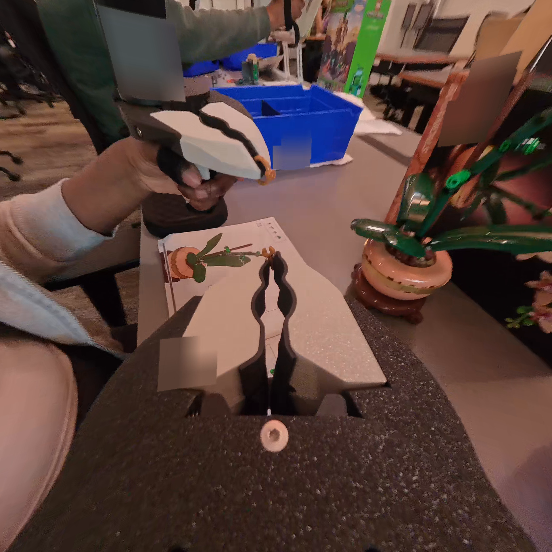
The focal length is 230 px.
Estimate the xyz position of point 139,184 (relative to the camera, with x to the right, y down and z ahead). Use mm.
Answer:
(-143, -96, 243)

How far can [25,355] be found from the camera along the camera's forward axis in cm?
20.9

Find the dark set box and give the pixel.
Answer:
(507, 119)

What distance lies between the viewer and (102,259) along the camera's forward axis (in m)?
0.36

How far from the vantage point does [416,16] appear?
3988 millimetres

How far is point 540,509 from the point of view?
0.517 ft

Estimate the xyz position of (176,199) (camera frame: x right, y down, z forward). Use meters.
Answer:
(-0.157, -0.122, 0.368)

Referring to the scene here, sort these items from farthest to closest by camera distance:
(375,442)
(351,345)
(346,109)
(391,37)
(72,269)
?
(391,37)
(346,109)
(72,269)
(351,345)
(375,442)

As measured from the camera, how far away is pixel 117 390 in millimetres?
61

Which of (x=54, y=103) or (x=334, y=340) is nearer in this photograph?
(x=334, y=340)

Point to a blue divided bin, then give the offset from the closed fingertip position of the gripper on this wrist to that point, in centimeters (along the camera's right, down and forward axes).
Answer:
(328,131), offset (10.9, -28.3, 32.6)

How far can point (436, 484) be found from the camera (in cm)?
4.3

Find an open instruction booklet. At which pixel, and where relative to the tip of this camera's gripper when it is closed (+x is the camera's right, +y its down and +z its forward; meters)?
(239, 236), offset (-0.053, -0.049, 0.201)

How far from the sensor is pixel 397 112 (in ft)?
7.86

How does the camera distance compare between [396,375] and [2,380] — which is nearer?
[396,375]

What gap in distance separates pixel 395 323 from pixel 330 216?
0.21 meters

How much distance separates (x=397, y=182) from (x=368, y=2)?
62.6cm

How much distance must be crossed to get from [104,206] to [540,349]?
1.563 feet

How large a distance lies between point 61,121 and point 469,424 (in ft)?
14.22

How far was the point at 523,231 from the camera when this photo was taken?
156 mm
